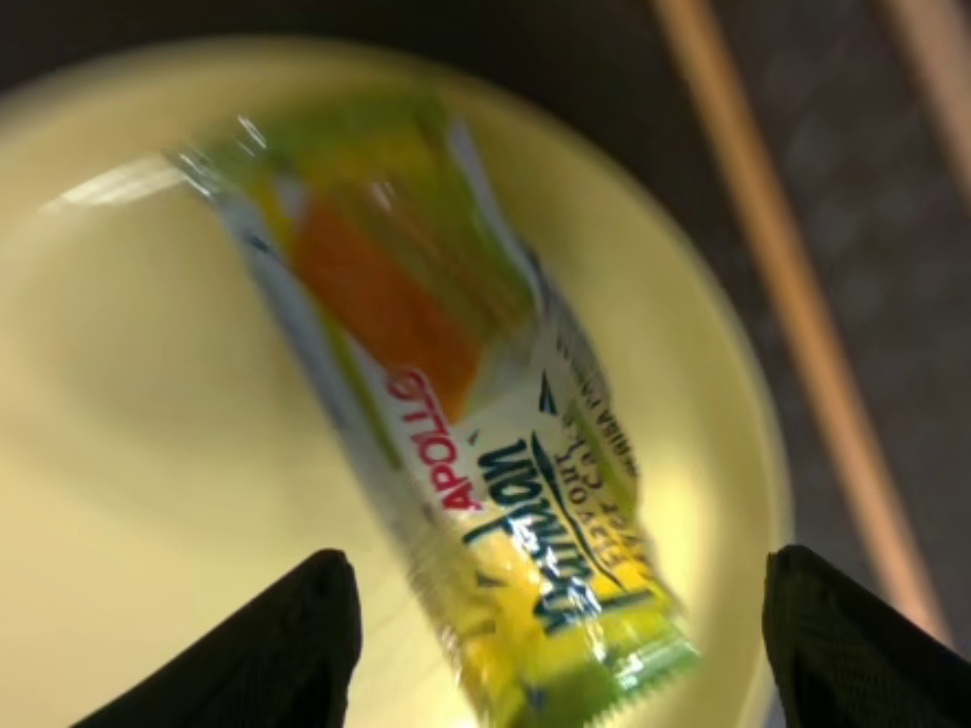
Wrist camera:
Prompt: Tell me how far the end effector's fingertips are from the pale yellow plate at <95, 473>. A rough figure will do. Don't use digits.
Response: Ten centimetres

